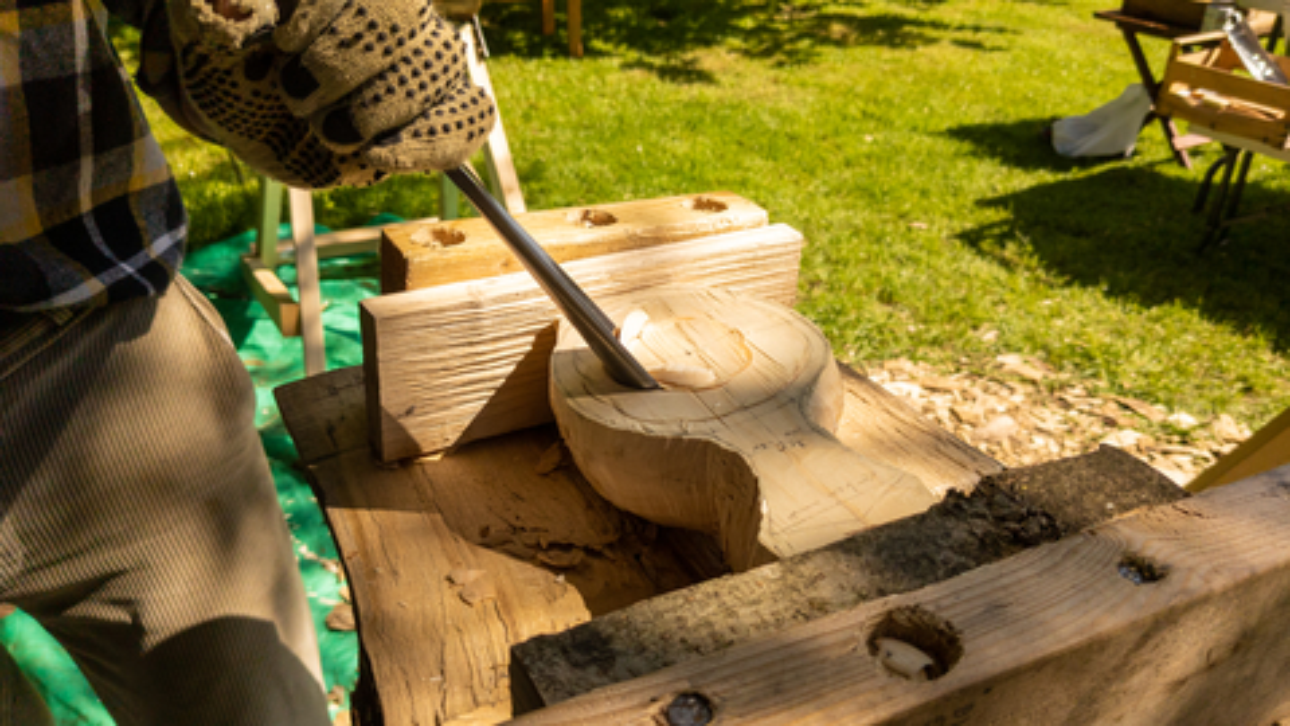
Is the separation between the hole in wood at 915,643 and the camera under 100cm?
yes
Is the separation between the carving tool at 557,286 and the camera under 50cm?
no
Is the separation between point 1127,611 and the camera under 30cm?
no
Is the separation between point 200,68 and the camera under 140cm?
yes
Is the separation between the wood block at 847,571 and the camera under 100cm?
yes
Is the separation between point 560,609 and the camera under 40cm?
no
